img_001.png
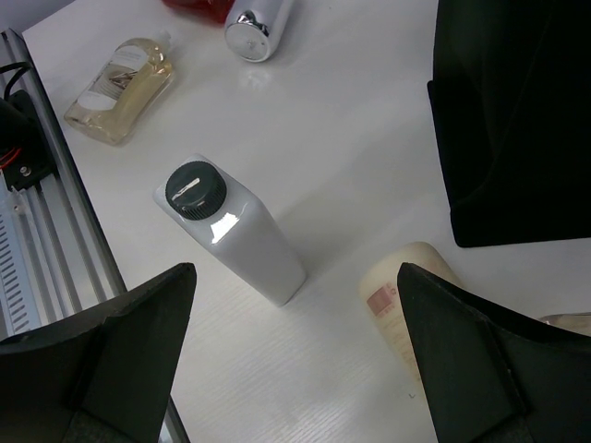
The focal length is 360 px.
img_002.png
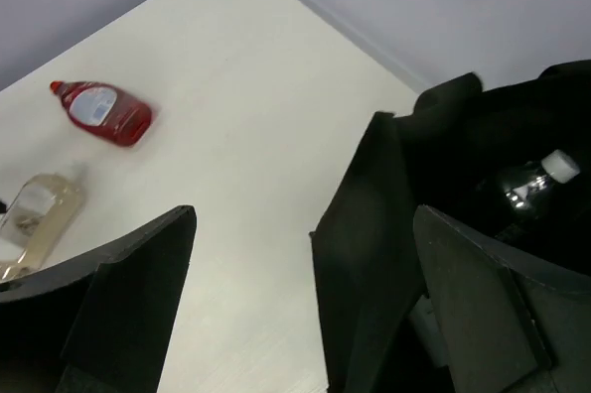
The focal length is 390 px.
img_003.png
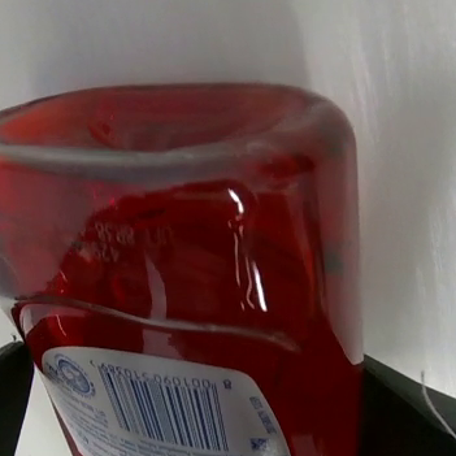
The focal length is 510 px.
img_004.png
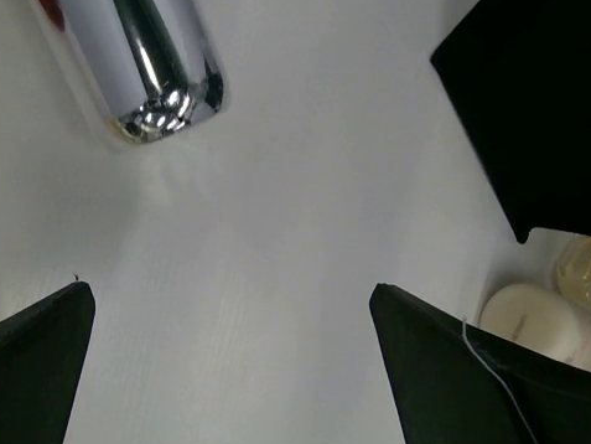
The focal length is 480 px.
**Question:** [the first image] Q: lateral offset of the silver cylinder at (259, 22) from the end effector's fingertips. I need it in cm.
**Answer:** Looks like 4.7 centimetres left.

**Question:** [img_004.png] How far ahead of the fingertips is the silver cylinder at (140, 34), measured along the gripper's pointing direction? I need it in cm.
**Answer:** 12.3 centimetres from the fingertips.

